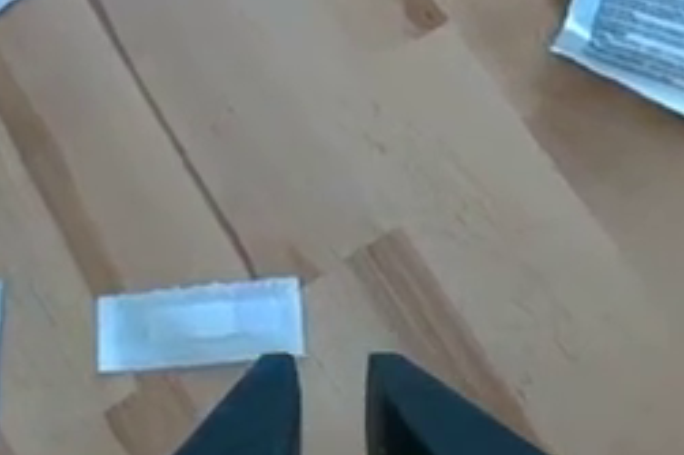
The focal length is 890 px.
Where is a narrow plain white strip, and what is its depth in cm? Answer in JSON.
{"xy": [197, 322], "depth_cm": 25.5}
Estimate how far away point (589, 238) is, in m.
0.236
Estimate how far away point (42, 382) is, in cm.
26.2
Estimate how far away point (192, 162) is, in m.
0.265
